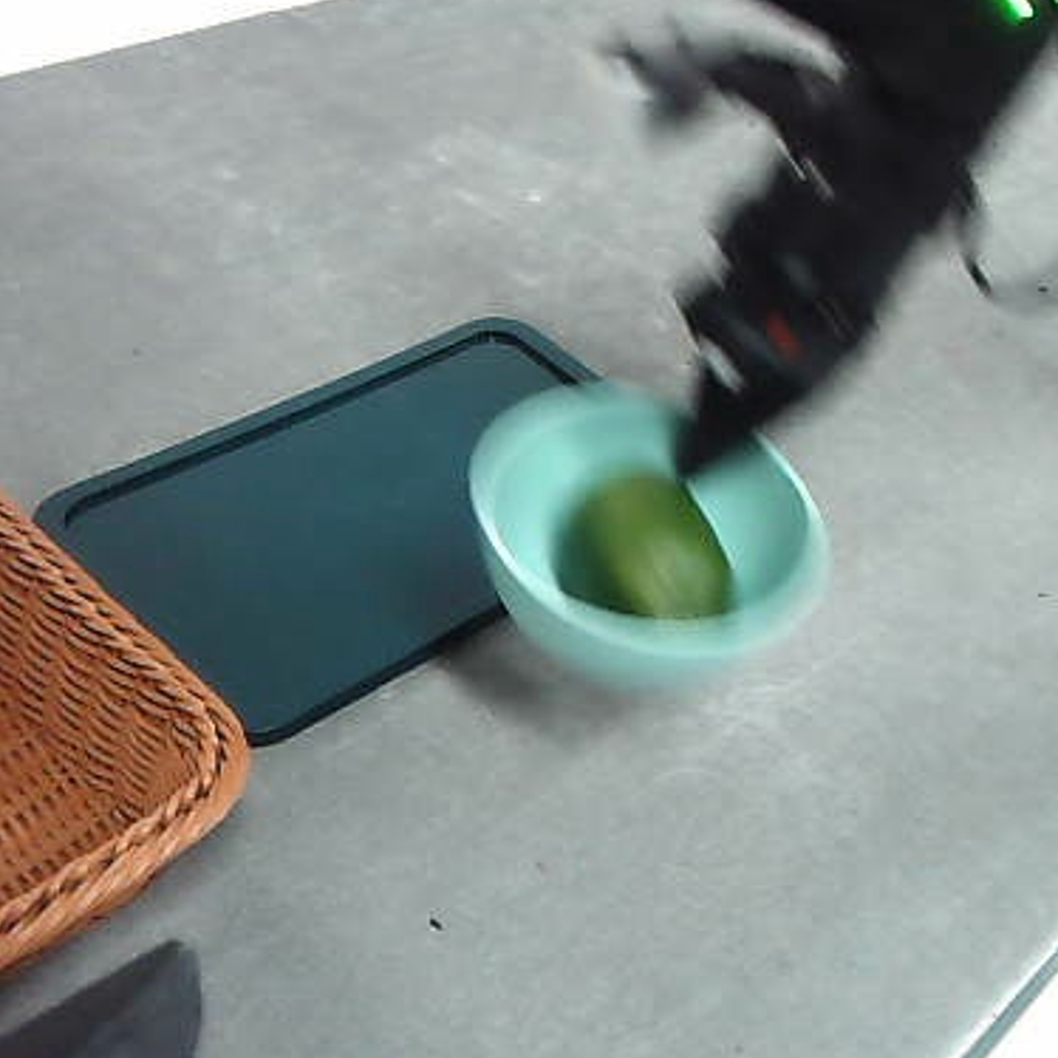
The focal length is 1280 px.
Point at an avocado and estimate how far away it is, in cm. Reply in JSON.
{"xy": [649, 547], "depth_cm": 48.1}
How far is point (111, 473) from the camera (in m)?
0.57
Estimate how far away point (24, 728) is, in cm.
46.8
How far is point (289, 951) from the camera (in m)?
0.43
